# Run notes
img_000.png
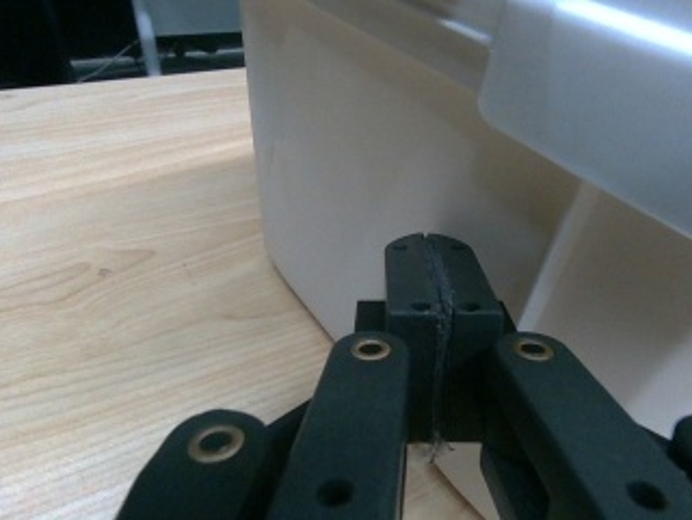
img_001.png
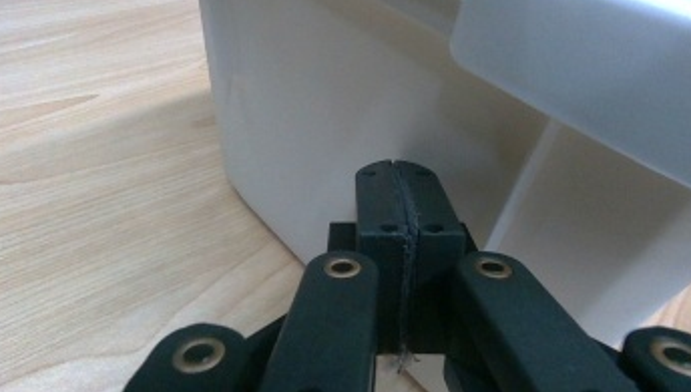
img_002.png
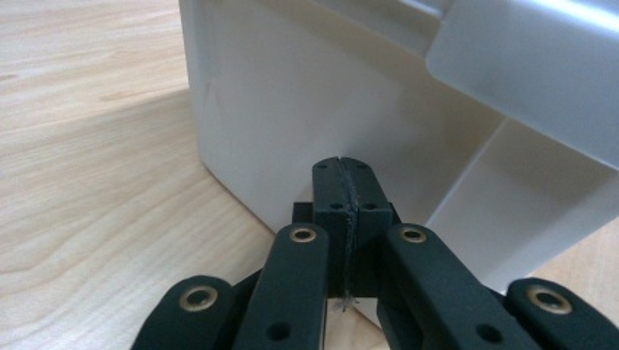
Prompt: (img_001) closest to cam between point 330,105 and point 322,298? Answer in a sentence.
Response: Point 322,298 is closest.

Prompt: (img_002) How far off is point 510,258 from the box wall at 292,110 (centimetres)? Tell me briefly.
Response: Somewhere around 8.0cm.

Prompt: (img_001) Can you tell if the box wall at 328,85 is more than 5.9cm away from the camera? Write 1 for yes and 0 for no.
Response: 1

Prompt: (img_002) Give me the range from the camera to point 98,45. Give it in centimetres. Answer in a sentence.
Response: The camera is 27.0cm from point 98,45.

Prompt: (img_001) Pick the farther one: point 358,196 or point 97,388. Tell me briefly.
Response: Point 97,388, I'd say.

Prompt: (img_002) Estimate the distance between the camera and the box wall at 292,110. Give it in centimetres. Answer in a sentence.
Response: It's 11.3cm away.

